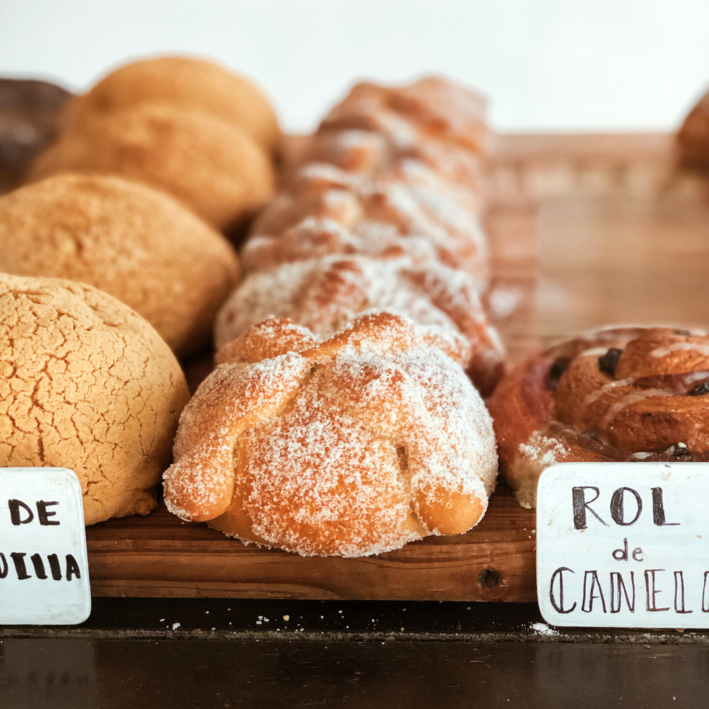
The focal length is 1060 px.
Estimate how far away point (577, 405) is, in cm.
38.4
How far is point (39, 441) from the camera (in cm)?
35.7
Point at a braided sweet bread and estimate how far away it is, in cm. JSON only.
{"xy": [335, 440], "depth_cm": 34.9}
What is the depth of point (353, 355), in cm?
36.7
